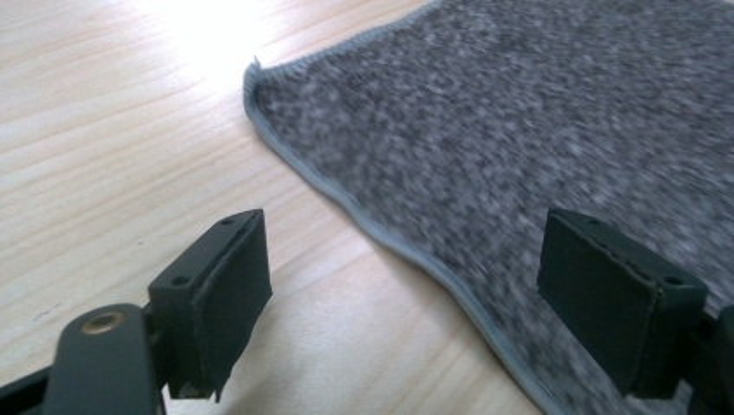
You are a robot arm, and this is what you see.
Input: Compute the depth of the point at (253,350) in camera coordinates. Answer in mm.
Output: 105
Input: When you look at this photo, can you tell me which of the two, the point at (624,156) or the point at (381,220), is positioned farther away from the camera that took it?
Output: point at (624,156)
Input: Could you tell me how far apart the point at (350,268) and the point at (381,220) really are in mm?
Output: 21
